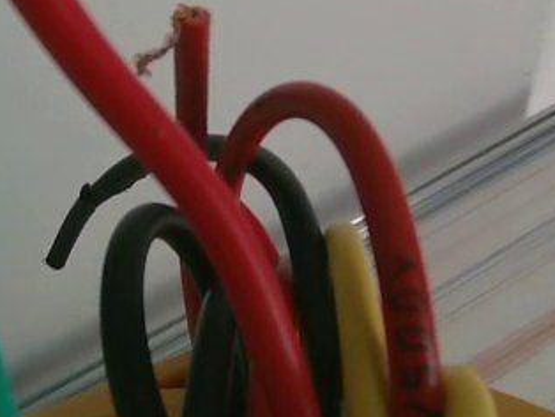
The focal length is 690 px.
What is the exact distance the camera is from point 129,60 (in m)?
0.675

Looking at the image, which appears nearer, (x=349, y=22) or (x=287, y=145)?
(x=349, y=22)

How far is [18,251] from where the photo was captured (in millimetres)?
798

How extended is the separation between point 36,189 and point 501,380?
60.7 centimetres

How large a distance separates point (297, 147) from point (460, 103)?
28.3 cm

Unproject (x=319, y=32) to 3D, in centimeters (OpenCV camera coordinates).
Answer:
(4.8, -20.4, 78.1)

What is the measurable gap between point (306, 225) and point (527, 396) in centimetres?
88.7

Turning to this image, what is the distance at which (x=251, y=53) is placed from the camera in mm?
754

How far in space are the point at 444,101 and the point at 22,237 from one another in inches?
24.08

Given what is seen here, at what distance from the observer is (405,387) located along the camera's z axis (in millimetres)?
69

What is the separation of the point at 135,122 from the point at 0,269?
31.74 inches

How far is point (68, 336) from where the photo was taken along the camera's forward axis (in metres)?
0.984

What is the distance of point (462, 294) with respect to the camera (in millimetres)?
963

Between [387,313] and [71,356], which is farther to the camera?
[71,356]

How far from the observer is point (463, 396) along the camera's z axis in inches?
2.68

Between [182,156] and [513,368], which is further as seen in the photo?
[513,368]

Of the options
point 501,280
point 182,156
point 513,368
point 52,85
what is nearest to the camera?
point 182,156

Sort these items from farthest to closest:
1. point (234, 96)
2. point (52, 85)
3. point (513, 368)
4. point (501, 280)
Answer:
point (501, 280) > point (513, 368) > point (234, 96) > point (52, 85)

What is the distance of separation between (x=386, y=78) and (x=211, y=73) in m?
0.281

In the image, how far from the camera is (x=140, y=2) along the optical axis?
0.633 m

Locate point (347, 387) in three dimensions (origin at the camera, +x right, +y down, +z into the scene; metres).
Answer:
(0.007, 0.018, 0.072)

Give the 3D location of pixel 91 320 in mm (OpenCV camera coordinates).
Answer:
(-261, 154, 986)

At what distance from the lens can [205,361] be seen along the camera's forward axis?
0.255 ft
